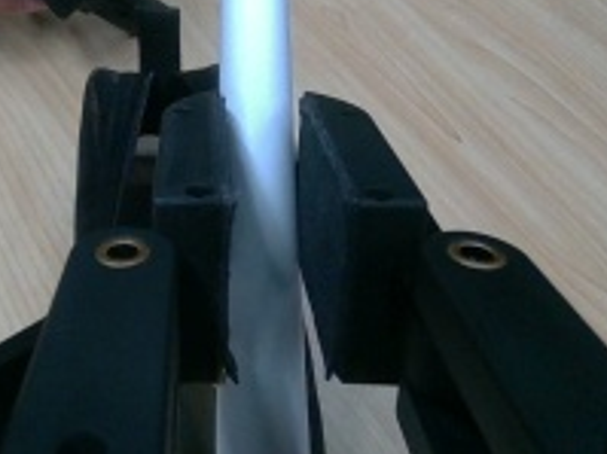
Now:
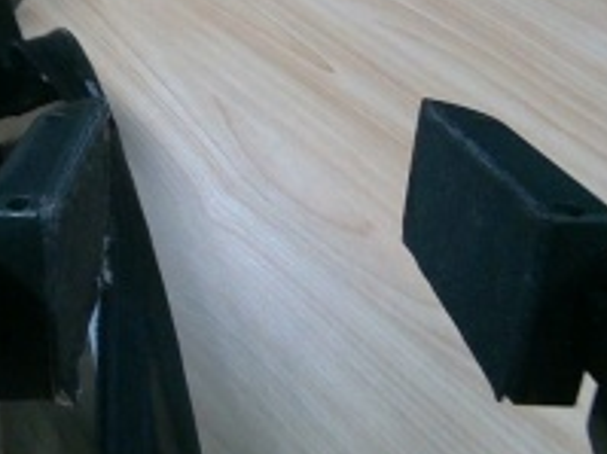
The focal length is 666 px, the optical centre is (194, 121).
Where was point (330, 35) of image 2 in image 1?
[461, 101]
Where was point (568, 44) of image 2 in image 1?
out of view
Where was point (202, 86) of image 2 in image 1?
hidden
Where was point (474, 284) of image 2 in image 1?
on the gripper
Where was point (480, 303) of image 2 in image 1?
on the gripper
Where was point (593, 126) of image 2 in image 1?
out of view
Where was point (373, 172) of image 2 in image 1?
hidden
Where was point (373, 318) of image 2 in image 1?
hidden
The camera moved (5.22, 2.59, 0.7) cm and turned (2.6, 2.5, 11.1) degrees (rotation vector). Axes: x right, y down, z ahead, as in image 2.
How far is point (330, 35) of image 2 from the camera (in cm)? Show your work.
Same point in image 1: (461, 101)
Lens distortion: small
Without the rotation = (461, 101) rotated by (-2.6, -2.5, -11.1) degrees = (422, 84)
Shift in x = 422 − 330 = 92 px
Pixels from centre = 422 − 194 = 228 px
Depth = (focal length × move right − pixels from centre × move ahead) ÷ shift = (666 × 5.22 − 228 × 0.7) ÷ 92 = (3476.52 − 159.6) ÷ 92 = 3316.92 ÷ 92 = 36.1 cm
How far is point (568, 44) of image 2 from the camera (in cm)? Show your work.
Same point in image 1: out of view, so can't triangulate
Depth by eye ≈ 34.9 cm
